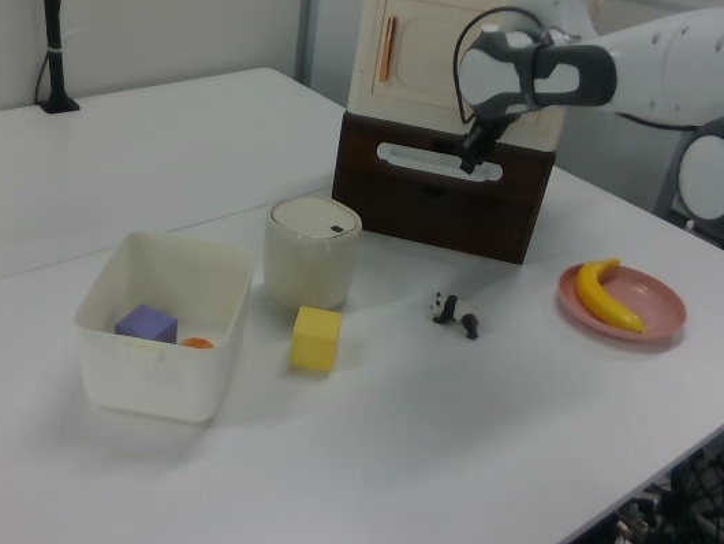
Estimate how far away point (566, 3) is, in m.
0.997
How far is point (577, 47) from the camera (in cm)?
85.5
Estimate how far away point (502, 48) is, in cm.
95.6
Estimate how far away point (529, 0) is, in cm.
101.8
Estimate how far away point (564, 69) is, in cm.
86.1
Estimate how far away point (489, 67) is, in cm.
96.8
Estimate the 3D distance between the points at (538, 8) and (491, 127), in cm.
22.2
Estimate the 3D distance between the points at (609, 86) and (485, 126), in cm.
37.4
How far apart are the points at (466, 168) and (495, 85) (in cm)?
33.4
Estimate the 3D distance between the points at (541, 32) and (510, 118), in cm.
19.0
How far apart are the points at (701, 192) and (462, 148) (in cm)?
57.3
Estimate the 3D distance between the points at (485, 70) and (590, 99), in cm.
16.2
